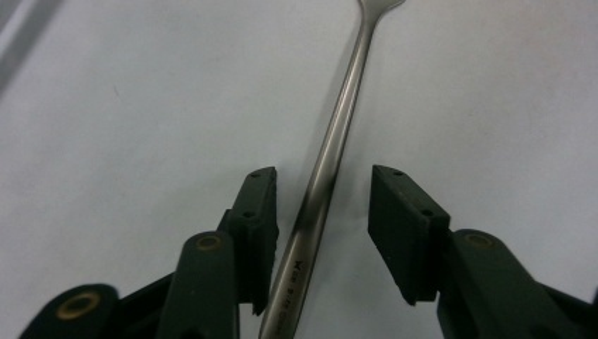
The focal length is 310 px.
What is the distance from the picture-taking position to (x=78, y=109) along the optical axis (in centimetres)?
11.0

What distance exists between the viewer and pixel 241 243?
6.7 centimetres

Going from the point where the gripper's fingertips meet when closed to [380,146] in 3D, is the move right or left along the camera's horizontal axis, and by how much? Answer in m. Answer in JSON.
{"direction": "right", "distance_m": 0.021}

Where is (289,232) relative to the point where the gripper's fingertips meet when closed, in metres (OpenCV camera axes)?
(-0.013, 0.016, 0.000)

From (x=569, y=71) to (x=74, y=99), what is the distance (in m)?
0.183

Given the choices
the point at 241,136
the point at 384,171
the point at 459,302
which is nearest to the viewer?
the point at 459,302

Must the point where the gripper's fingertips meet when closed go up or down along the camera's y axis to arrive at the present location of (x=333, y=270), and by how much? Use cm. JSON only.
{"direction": "down", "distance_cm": 3.0}

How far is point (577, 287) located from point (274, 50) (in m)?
0.147

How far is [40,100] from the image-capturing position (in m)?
0.109

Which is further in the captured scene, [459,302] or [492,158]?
[492,158]

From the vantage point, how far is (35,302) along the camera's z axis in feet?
0.370

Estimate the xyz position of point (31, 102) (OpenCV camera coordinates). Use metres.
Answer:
(-0.096, -0.024, 0.109)

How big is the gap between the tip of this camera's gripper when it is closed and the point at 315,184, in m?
0.004

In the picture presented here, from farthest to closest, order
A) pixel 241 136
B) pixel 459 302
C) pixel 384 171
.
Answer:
1. pixel 241 136
2. pixel 384 171
3. pixel 459 302

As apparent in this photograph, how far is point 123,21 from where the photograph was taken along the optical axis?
10.9 centimetres

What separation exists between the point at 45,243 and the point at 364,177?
4.73 inches

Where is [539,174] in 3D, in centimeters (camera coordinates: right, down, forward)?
(9.2, 0.2, 11.6)

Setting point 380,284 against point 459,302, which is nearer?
point 459,302

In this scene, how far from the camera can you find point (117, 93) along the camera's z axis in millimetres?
110

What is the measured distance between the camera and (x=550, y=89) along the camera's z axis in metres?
0.114

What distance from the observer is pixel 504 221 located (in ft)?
0.381

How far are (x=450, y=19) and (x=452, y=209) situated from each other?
0.232 ft

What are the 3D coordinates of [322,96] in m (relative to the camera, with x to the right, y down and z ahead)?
(0.009, -0.027, 0.112)

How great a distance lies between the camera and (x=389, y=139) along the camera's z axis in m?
0.114

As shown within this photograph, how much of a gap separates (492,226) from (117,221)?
141 millimetres

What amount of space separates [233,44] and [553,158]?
127mm

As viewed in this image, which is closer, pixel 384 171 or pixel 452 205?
pixel 384 171
